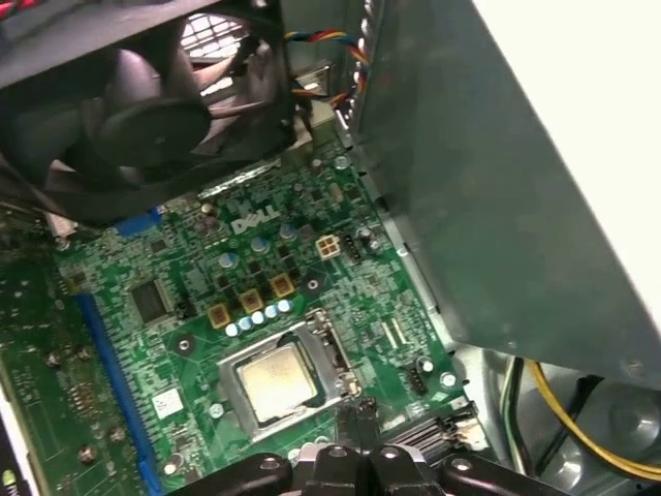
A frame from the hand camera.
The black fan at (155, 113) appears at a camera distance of 119 mm.
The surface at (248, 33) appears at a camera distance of 112 mm.
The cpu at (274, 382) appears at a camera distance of 211 mm.
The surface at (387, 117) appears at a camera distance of 177 mm.
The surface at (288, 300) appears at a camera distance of 221 mm.
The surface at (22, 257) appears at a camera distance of 181 mm.
